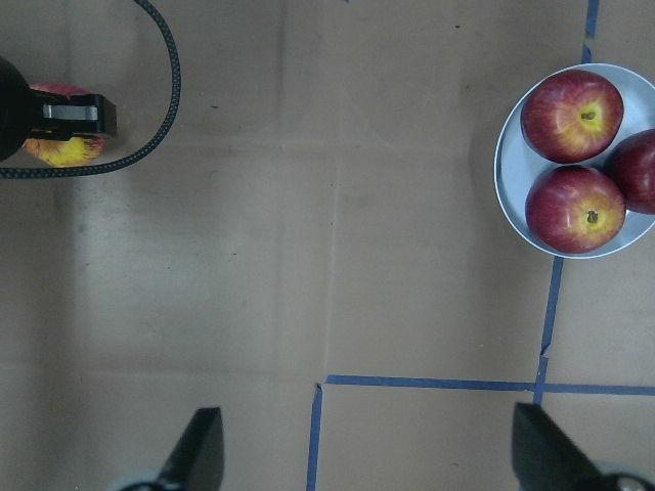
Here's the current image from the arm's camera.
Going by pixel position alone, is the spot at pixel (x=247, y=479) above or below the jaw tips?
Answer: below
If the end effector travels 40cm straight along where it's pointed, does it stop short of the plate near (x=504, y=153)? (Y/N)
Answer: N
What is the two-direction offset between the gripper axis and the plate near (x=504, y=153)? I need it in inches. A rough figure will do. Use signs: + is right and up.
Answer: +6, +5
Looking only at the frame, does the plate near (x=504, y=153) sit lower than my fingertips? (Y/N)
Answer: N
